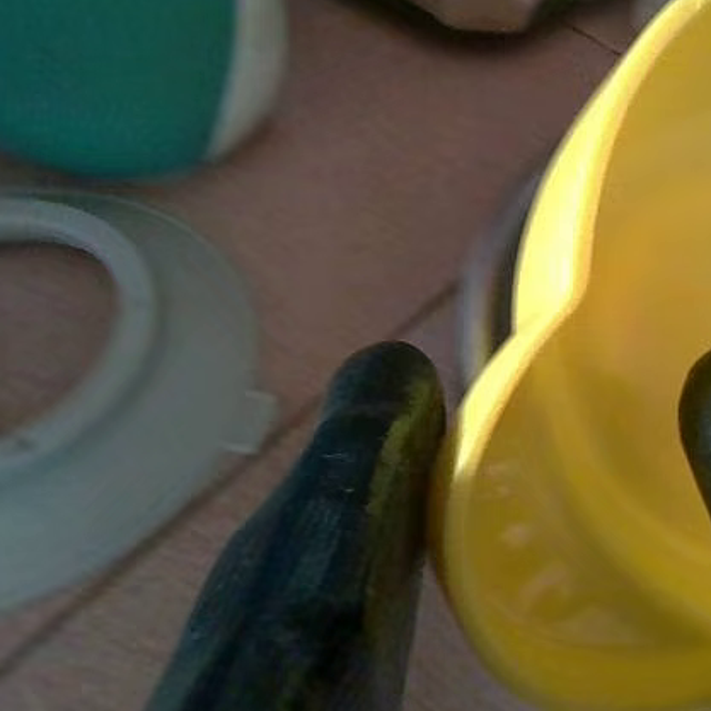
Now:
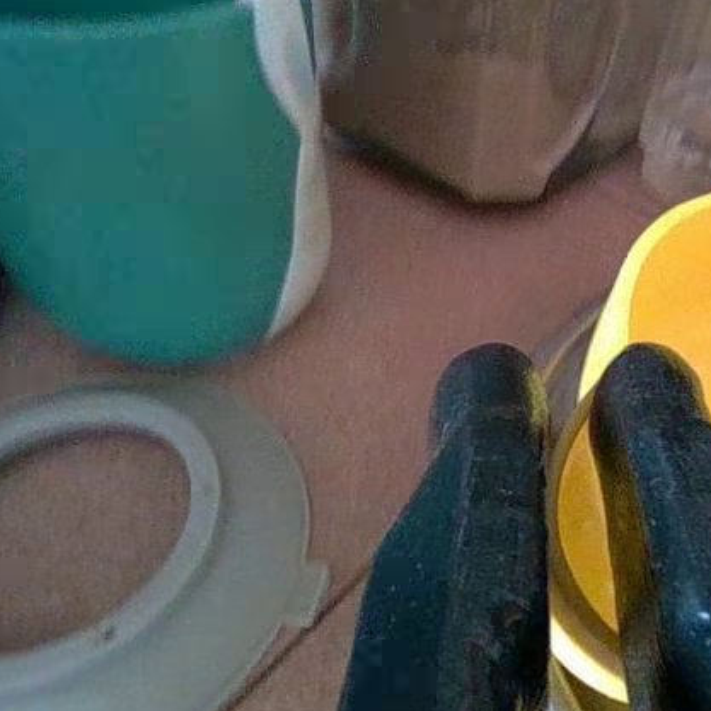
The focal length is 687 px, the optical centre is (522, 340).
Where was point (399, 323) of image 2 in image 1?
[361, 155]
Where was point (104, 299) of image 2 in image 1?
[16, 86]
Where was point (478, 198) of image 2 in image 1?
[454, 24]
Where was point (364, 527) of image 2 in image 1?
[312, 360]
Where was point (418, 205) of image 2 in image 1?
[388, 32]
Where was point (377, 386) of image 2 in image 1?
[334, 219]
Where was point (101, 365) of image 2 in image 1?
[23, 174]
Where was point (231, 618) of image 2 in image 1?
[164, 439]
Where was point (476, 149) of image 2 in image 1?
out of view
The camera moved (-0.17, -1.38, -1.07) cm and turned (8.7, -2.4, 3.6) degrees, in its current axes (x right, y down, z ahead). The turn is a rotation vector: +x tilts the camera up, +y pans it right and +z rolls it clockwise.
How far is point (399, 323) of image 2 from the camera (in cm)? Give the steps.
Match in image 1: (361, 155)
Lens distortion: small
Corrected for the turn = (361, 155) rotated by (-8.7, 2.4, -3.6) degrees = (387, 273)
Parallax in y = 273 − 323 = -50 px
Pixels from centre = 273 − 340 = -67 px
Depth = (focal length × move down − pixels from centre × move ahead) / parallax = (687 × (-1.38) − (-67) × (-1.07)) / (-50) = (-948.06 − 71.69) / (-50) = -1019.75 / (-50) = 20.4 cm
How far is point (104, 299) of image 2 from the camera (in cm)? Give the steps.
Match in image 1: (16, 86)
Lens distortion: small
Corrected for the turn = (16, 86) rotated by (-8.7, 2.4, -3.6) degrees = (67, 233)
Parallax in y = 233 − 299 = -66 px
Pixels from centre = 233 − 340 = -107 px
Depth = (focal length × move down − pixels from centre × move ahead) / parallax = (687 × (-1.38) − (-107) × (-1.07)) / (-66) = (-948.06 − 114.49) / (-66) = -1062.55 / (-66) = 16.1 cm
